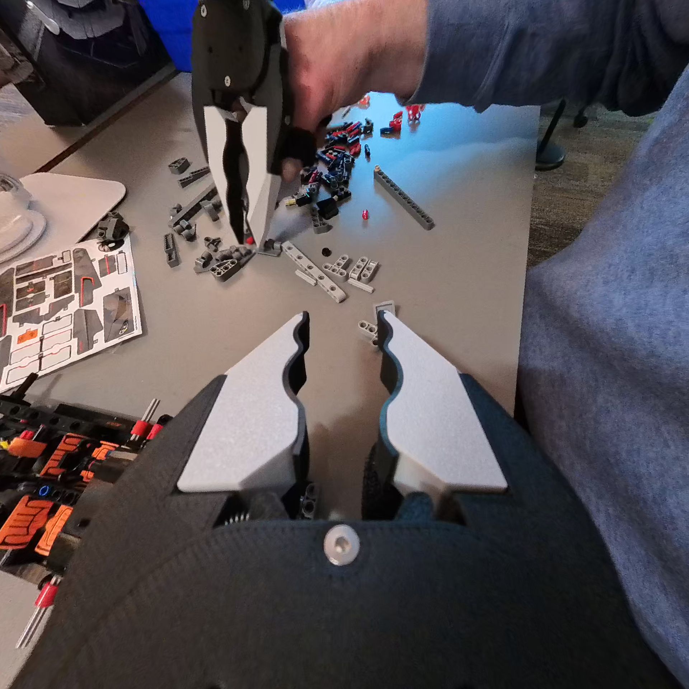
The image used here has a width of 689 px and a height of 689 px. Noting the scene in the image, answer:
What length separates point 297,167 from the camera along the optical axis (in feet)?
0.79

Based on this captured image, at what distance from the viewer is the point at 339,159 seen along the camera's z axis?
33.1 centimetres

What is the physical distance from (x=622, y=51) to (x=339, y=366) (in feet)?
1.24

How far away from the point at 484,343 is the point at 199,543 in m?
0.21

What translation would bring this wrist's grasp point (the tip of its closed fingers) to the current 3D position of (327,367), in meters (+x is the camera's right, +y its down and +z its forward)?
(-0.013, 0.032, 0.061)

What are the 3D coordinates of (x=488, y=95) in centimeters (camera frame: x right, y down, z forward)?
(13.8, -23.8, 27.6)

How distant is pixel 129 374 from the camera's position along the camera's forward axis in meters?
0.22

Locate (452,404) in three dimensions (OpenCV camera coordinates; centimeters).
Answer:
(3.1, 1.7, 8.2)

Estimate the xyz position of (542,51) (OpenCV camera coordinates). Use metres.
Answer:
(0.174, -0.257, 0.254)

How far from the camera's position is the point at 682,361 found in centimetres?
13.1

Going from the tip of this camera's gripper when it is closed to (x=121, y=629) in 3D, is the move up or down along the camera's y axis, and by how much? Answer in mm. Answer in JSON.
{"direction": "down", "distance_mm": 55}

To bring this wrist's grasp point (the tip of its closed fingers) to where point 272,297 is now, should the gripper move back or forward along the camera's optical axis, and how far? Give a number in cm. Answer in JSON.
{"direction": "forward", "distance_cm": 9.7}

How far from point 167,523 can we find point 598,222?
296 millimetres

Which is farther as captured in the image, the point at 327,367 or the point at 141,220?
the point at 141,220

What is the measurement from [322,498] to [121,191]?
15.83 inches

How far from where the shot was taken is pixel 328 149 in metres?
0.34

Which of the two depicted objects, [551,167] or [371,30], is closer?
[371,30]

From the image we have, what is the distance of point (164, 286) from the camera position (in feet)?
0.87

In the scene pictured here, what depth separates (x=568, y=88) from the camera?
285 mm

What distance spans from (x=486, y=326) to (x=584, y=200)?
167.2cm

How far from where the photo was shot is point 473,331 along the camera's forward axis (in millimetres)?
218

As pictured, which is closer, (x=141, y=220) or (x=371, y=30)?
(x=371, y=30)

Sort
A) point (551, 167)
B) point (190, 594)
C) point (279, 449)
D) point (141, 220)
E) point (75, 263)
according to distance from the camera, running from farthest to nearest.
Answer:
point (551, 167) → point (141, 220) → point (75, 263) → point (279, 449) → point (190, 594)

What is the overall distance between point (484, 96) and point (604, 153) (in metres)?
1.90

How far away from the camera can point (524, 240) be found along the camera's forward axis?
0.26m

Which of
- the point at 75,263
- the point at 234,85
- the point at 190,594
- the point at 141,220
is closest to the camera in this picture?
the point at 190,594

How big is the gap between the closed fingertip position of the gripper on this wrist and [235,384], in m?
0.08
